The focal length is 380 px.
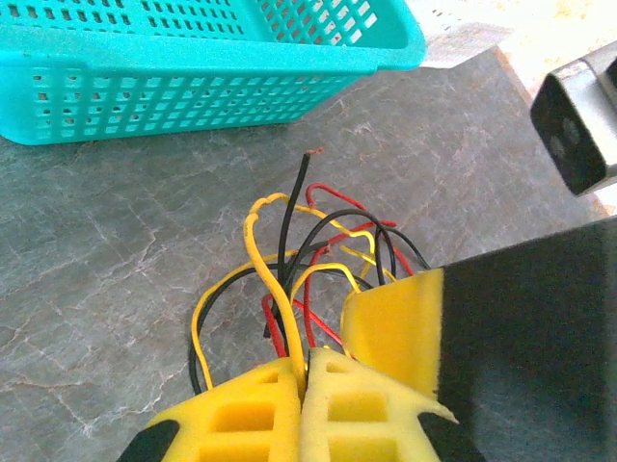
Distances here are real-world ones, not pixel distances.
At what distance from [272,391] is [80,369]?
14.6cm

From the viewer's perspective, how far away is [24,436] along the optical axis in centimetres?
15.7

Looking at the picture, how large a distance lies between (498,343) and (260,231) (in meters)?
0.188

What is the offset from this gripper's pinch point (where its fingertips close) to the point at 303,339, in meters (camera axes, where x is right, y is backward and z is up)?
(-0.002, -0.141, -0.032)

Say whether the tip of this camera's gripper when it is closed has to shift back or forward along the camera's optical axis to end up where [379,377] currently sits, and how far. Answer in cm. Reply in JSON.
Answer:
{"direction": "back", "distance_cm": 1.8}

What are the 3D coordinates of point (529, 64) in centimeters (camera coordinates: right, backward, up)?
(35.4, -58.8, 26.3)

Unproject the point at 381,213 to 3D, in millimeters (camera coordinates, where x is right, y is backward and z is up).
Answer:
(64, -312, 15)

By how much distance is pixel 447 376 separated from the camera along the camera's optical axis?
7.9 centimetres

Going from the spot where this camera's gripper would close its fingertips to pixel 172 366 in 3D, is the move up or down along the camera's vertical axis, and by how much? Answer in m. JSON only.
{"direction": "down", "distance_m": 0.034}

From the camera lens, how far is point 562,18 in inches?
21.35

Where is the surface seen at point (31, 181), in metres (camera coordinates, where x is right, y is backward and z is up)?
(-0.142, -0.196, 0.026)

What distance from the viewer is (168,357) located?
7.65 inches

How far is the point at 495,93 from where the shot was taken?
20.03 inches

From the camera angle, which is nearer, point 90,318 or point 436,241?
point 90,318

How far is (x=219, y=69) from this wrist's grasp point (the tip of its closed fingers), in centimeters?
11.8

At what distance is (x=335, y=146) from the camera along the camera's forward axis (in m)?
0.317

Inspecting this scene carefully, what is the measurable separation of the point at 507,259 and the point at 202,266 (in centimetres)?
17.7

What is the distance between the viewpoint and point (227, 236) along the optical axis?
0.237 m

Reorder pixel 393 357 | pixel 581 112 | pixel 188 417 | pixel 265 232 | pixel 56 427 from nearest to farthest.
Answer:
pixel 188 417, pixel 393 357, pixel 581 112, pixel 56 427, pixel 265 232

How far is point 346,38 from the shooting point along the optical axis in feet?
0.868

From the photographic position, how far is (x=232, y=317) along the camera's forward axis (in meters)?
0.219

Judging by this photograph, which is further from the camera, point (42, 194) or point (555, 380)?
point (42, 194)

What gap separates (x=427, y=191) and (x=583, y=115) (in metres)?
0.229

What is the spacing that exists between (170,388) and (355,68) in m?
0.186

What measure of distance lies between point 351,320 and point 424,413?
4.9cm

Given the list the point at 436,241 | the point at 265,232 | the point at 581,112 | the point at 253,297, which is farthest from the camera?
the point at 436,241

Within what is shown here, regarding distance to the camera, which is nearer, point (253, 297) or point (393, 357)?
point (393, 357)
